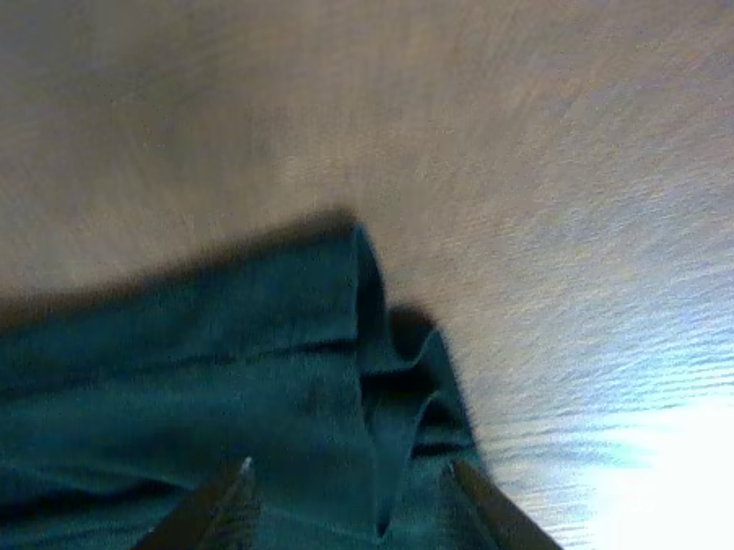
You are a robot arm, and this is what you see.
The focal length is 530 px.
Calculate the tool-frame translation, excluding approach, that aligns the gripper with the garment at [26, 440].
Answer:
left: 14.4 centimeters; down: 8.8 centimeters
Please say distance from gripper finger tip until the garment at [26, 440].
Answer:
~20.4 centimeters
